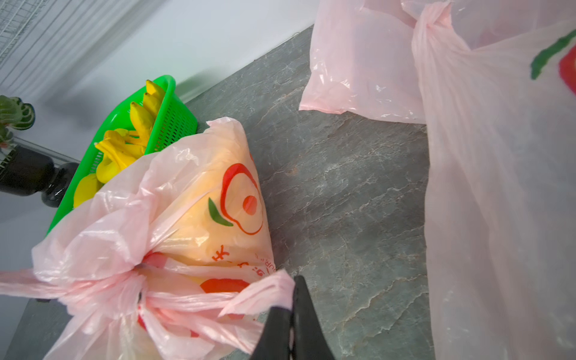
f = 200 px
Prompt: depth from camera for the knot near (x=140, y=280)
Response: 11.7 centimetres

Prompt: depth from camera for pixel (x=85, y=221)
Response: 14.4 centimetres

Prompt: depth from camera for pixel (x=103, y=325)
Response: 10.9 centimetres

